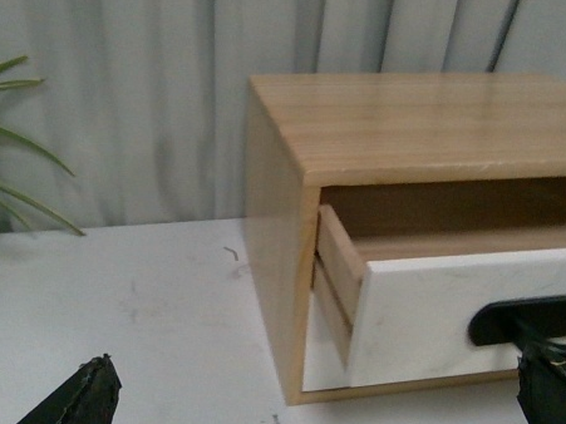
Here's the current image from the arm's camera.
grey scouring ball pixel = Not in frame.
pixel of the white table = 160,350
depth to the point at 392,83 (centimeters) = 52.0
